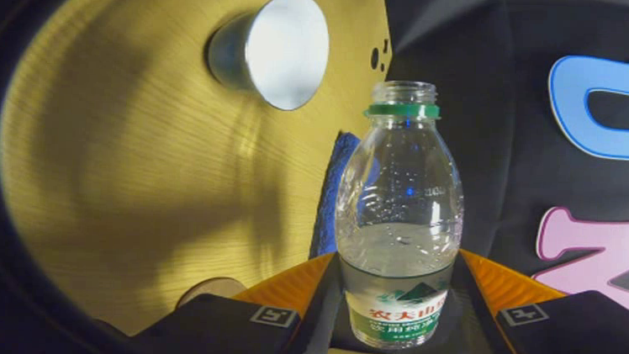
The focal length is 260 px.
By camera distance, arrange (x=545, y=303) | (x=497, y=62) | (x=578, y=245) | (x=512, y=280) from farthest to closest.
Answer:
1. (x=497, y=62)
2. (x=578, y=245)
3. (x=512, y=280)
4. (x=545, y=303)

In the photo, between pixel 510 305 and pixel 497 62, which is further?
pixel 497 62

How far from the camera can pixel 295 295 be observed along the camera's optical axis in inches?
3.86

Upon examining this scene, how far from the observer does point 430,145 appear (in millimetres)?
101

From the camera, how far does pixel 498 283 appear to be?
0.264ft

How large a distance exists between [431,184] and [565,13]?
645 mm

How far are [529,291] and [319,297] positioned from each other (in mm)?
91

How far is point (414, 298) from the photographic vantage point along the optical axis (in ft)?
0.35

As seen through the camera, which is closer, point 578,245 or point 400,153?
point 400,153

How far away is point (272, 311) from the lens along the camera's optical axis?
80 mm

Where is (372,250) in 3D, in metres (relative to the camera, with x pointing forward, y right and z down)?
(0.108, 0.024, 0.037)

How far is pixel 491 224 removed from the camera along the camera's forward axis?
0.35 metres

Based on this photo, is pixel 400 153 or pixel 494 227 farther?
pixel 494 227

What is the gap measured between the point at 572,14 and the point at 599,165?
16.62 inches

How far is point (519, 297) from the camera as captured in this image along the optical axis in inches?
2.55

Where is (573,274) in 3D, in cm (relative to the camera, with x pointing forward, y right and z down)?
(22.8, 42.5, 21.6)

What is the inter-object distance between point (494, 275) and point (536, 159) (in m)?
0.40

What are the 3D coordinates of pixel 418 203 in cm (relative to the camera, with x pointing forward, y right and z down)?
(9.8, 4.2, 1.3)

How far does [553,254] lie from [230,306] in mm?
478

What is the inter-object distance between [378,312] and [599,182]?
1.577 ft

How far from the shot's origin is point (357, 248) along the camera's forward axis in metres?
0.11

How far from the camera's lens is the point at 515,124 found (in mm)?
353

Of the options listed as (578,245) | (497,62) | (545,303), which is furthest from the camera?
(497,62)
